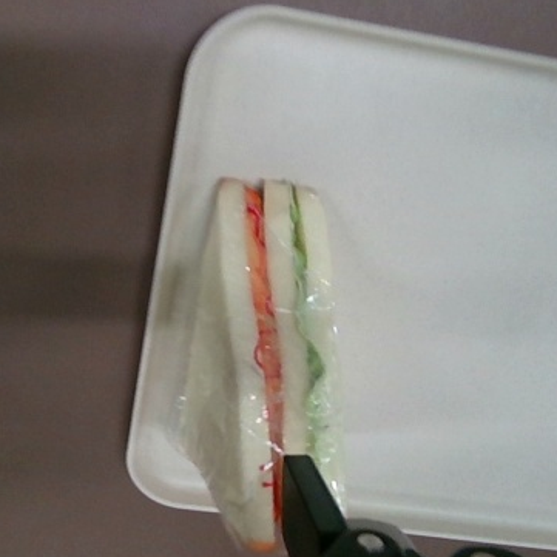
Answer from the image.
> Which way in the image, up or down, should the robot move the sandwich at pixel column 261, row 388 to put it at the tray at pixel column 502, row 187?
up
> Keeping the tray at pixel column 502, row 187 where it is, which way must the sandwich at pixel column 261, row 388 be moved to reach it, right or left?
right
